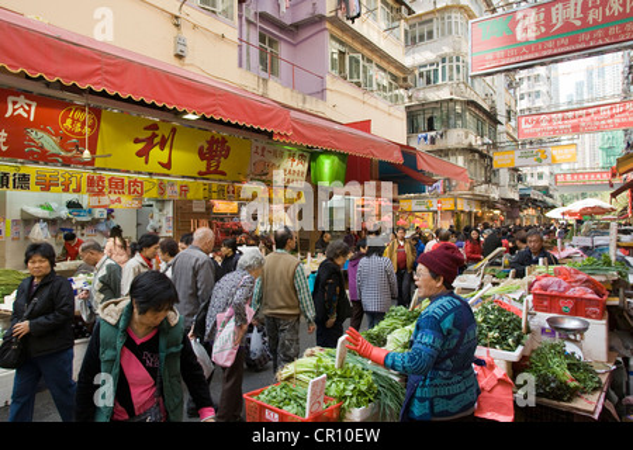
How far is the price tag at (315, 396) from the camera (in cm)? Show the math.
Edge pixels: (317, 376), (313, 415)
Physical size: about 26.1 cm
Apparent size = sqrt((317 - 313)^2 + (415 - 376)^2) = 39 px
Focal length: about 390 px
Depth = focal length * physical size / apparent size = 390 * 26.1 / 39 = 261.0 cm
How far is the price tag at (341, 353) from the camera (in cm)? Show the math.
Edge pixels: (342, 335), (340, 368)
Physical size: about 25.1 cm
Apparent size = sqrt((342 - 340)^2 + (368 - 335)^2) = 33 px
Depth = focal length * physical size / apparent size = 390 * 25.1 / 33 = 296.6 cm
